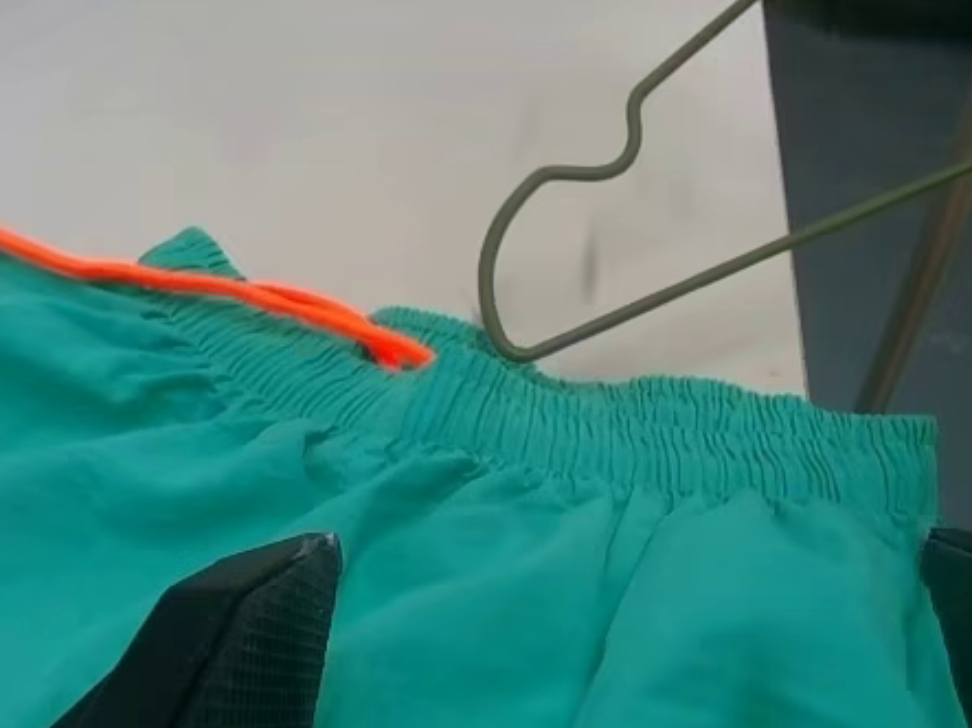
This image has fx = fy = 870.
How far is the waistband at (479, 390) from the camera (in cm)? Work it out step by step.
Actual size ≈ 17.5 cm
Opposite edges: (179, 329), (936, 485)
Apparent size = √((936 − 179)² + (485 − 329)²) = 773 px
Distance = focal length × actual size ÷ apparent size = 870 × 17.5 ÷ 773 = 19.7 cm
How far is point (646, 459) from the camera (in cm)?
18.3
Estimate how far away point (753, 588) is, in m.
0.136
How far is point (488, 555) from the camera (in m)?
0.159
